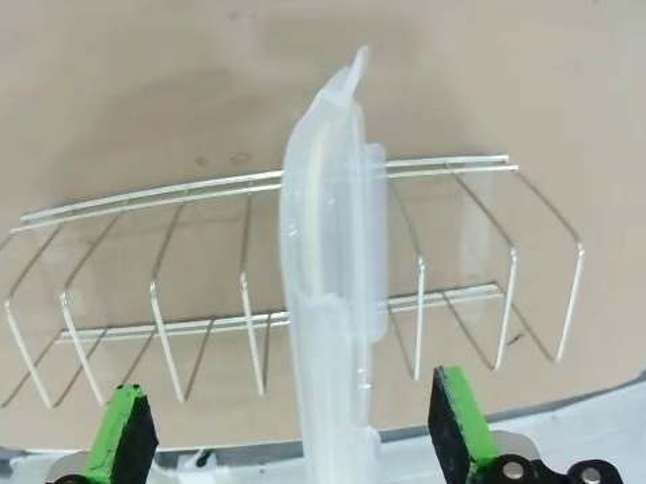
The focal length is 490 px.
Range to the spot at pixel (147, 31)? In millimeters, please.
241 mm.
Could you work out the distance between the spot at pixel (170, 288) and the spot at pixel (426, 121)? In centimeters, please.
18.4 cm.
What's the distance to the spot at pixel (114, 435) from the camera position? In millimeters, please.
105 mm.
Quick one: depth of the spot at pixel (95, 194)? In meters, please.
0.273 m.
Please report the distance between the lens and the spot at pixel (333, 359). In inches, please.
5.1 in.
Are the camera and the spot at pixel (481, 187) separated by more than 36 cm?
No.
